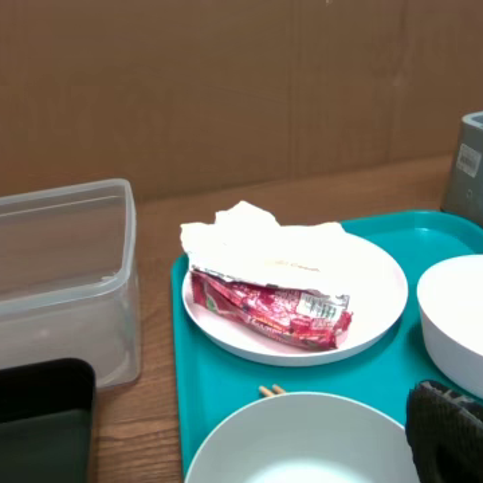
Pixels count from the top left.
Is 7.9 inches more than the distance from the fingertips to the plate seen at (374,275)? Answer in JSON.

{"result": false}

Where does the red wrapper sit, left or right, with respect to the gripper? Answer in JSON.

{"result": "right"}

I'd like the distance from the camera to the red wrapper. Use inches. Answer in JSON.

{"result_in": 13.1}

